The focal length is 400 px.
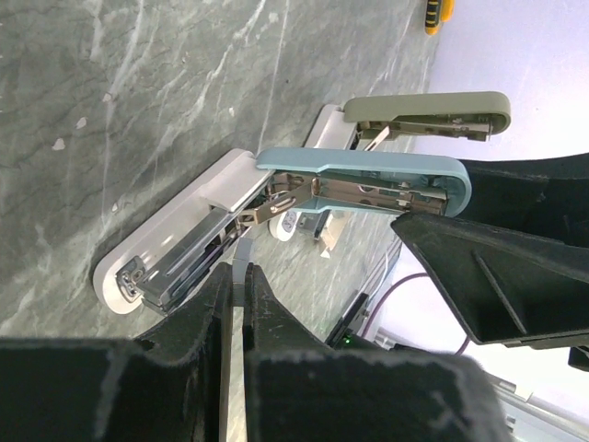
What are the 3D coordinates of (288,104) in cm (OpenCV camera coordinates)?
(-0.4, -7.2, 24.7)

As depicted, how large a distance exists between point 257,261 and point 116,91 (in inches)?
6.50

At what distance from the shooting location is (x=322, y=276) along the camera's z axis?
42.2 cm

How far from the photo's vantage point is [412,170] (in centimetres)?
18.8

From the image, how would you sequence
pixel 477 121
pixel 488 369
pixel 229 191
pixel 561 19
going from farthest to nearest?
pixel 488 369 → pixel 561 19 → pixel 477 121 → pixel 229 191

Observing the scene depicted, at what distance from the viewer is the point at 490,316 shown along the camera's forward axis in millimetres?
195

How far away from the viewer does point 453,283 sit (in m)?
0.191

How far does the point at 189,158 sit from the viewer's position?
18.4 cm

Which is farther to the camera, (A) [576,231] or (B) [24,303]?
(A) [576,231]

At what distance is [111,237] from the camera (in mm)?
157

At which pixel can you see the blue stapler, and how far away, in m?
(365, 175), 0.201 m

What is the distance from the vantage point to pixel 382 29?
345mm

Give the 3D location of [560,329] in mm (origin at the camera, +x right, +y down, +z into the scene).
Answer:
(116, 48, 184)

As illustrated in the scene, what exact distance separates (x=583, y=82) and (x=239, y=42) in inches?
20.61

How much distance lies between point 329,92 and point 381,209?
12.4 centimetres

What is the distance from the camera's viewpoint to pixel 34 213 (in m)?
0.125

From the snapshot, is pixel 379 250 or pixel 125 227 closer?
pixel 125 227
